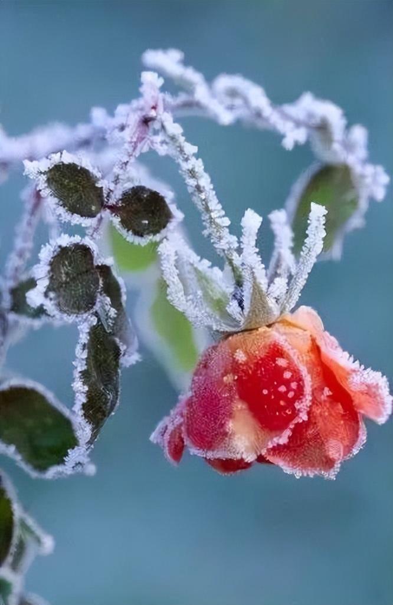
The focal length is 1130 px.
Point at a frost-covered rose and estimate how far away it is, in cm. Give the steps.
Location: (277, 401)
Endpoints: (159, 424), (386, 381)
Size in the image = √((386 - 159)² + (424 - 381)²) = 231 px
Real size ≈ 5.0 cm
Depth = focal length × real size / size in the image = 1130 × 5.0 / 231 = 24.5 cm
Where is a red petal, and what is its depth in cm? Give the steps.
Location: (322, 431)
Endpoints: (299, 475), (343, 388)
Size in the image = √((343 - 299)² + (475 - 388)²) = 97 px
Real size ≈ 2.1 cm
Depth = focal length × real size / size in the image = 1130 × 2.1 / 97 = 24.5 cm
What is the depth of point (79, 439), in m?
0.258
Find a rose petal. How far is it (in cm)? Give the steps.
Location: (246, 397)
Endpoints: (197, 454), (288, 344)
Size in the image = √((288 - 197)² + (454 - 344)²) = 143 px
Real size ≈ 3.0 cm
Depth = focal length × real size / size in the image = 1130 × 3.0 / 143 = 23.7 cm
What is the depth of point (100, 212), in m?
0.249
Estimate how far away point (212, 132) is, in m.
0.280
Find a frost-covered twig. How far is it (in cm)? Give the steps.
Location: (201, 192)
Endpoints: (164, 112), (238, 277)
Size in the image = √((238 - 164)² + (277 - 112)²) = 181 px
Real size ≈ 4.0 cm
Depth = focal length × real size / size in the image = 1130 × 4.0 / 181 = 25.0 cm
